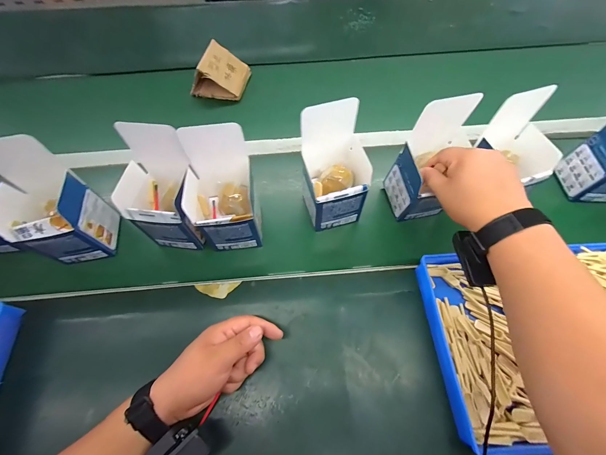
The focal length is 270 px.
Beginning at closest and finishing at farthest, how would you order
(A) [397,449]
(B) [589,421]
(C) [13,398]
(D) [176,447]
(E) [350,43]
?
(B) [589,421] < (D) [176,447] < (A) [397,449] < (C) [13,398] < (E) [350,43]

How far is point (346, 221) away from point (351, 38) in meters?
0.58

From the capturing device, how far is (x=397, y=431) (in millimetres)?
332

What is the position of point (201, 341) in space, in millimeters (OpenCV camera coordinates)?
(-118, 133, 314)

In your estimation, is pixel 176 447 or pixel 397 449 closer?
pixel 176 447

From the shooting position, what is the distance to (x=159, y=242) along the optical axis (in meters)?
0.44

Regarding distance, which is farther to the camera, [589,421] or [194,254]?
[194,254]

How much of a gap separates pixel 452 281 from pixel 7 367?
2.086 feet

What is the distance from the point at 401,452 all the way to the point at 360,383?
8.1cm

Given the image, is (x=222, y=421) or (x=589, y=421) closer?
(x=589, y=421)

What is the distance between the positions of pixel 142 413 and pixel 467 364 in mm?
382

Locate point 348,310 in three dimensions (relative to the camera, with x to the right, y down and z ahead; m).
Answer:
(0.068, 0.122, 0.397)

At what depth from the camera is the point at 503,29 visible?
78.8 centimetres

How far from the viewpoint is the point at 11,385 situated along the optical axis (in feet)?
1.20

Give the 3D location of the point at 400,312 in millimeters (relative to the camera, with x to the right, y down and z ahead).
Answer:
(142, 124, 395)

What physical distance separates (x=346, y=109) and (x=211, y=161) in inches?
7.88

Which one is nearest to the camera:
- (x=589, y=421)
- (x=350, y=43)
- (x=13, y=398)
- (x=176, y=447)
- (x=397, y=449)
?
(x=589, y=421)

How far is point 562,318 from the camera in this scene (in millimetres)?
232

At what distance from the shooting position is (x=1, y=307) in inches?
14.04

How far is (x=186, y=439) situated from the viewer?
0.901ft

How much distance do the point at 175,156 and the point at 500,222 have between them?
40.5 centimetres

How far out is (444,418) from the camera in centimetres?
33.4

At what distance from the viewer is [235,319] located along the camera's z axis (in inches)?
13.52
